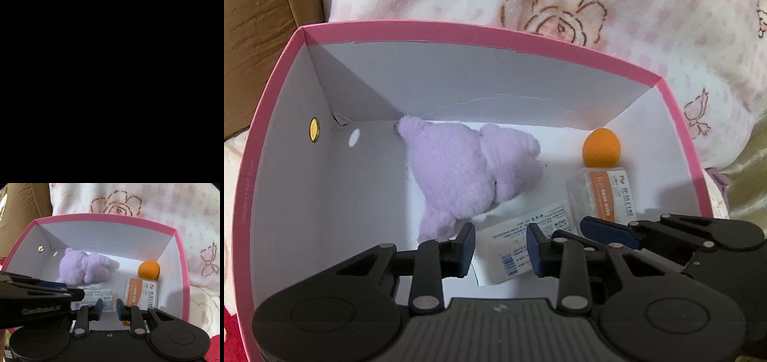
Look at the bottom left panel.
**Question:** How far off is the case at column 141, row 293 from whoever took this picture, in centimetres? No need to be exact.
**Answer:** About 16 centimetres.

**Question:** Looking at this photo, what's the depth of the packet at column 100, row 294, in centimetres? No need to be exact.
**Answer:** About 17 centimetres.

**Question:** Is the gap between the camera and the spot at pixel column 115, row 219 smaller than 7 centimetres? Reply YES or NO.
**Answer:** NO.

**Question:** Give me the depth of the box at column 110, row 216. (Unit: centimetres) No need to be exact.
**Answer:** About 14 centimetres.

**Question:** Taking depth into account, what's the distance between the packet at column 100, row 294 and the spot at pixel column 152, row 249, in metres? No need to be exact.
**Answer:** About 0.13 metres.

